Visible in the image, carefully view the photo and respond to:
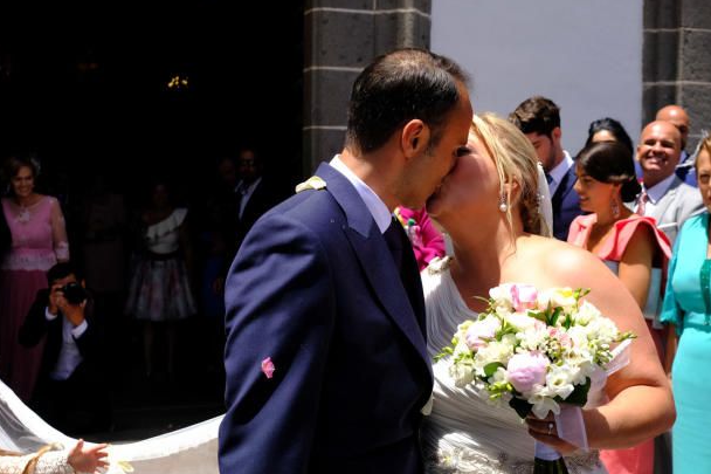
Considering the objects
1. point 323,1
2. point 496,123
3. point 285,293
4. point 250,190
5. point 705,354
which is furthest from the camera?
point 250,190

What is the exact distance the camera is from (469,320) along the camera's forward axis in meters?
2.64

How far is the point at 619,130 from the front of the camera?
20.1ft

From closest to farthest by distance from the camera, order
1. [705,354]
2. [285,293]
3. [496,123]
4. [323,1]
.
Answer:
[285,293], [496,123], [705,354], [323,1]

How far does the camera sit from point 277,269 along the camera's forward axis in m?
2.05

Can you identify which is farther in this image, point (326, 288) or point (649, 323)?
point (649, 323)

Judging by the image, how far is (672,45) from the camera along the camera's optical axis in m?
8.07

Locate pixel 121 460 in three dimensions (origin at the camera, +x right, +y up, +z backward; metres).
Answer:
(-0.90, -0.85, -4.50)

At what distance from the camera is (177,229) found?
10048 mm

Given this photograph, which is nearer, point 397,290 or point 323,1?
point 397,290

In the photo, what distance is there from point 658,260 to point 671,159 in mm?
1029

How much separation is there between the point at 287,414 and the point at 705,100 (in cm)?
672

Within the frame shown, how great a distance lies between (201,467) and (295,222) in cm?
281

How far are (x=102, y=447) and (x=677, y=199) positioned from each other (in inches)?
132

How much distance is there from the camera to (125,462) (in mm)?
4460

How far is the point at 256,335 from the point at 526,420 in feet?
2.11

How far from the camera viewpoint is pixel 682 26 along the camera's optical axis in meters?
8.01

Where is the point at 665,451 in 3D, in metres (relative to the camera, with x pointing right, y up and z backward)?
(1.48, -1.02, -5.47)

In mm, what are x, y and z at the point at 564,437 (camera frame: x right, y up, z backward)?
(420, -403, -2324)

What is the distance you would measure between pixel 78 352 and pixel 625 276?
384 centimetres

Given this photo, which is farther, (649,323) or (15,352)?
(15,352)

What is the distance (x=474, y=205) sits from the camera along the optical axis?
8.58 feet

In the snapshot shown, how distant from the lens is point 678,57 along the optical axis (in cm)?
801
